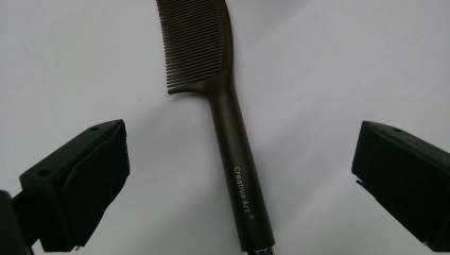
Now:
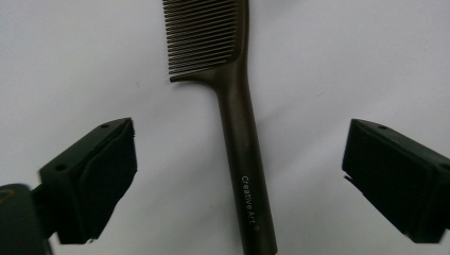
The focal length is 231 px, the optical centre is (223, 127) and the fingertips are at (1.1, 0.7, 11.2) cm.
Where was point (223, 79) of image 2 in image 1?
[213, 86]
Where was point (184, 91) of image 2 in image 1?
[181, 103]
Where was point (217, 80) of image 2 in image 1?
[208, 88]
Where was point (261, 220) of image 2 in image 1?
[255, 209]
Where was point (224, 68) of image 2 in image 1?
[214, 78]
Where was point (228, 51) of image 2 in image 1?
[217, 66]
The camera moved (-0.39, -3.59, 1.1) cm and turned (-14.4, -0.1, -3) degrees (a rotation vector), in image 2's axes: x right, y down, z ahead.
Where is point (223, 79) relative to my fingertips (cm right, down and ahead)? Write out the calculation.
Same point in image 1: (213, 86)
Lens distortion: small
Without the rotation = (213, 86) rotated by (14.4, 0.1, 3) degrees = (217, 21)
Shift in y = 21 − 79 = -58 px
Pixels from centre = 21 − 127 = -106 px
Depth = (focal length × move down − pixels from centre × move ahead) ÷ shift = (231 × (-3.59) − (-106) × 1.1) ÷ (-58) = (-829.29 − (-116.6)) ÷ (-58) = -712.69 ÷ (-58) = 12.3 cm
Right of the camera = (x − centre x) × depth ÷ focal length = (223 − 223) × 12.3 ÷ 231 = 0.0 cm
Down from the camera = (y − centre y) × depth ÷ focal length = (79 − 127) × 12.3 ÷ 231 = -2.6 cm
From the fingertips = (right, down, depth) − fingertips = (0.0, -2.6, 12.3) − (1.1, 0.7, 11.2) = (-1.1, -3.3, 1.1) cm
Between the fingers? no
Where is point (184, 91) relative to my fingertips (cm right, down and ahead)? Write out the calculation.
Same point in image 1: (181, 103)
Lens distortion: small
Without the rotation = (181, 103) rotated by (14.4, 0.1, 3) degrees = (182, 39)
Shift in y = 39 − 91 = -52 px
Pixels from centre = 39 − 127 = -88 px
Depth = (focal length × move down − pixels from centre × move ahead) ÷ shift = (231 × (-3.59) − (-88) × 1.1) ÷ (-52) = (-829.29 − (-96.8)) ÷ (-52) = -732.49 ÷ (-52) = 14.1 cm
Right of the camera = (x − centre x) × depth ÷ focal length = (184 − 223) × 14.1 ÷ 231 = -2.4 cm
Down from the camera = (y − centre y) × depth ÷ focal length = (91 − 127) × 14.1 ÷ 231 = -2.2 cm
From the fingertips = (right, down, depth) − fingertips = (-2.4, -2.2, 14.1) − (1.1, 0.7, 11.2) = (-3.5, -2.9, 2.9) cm
Between the fingers? no
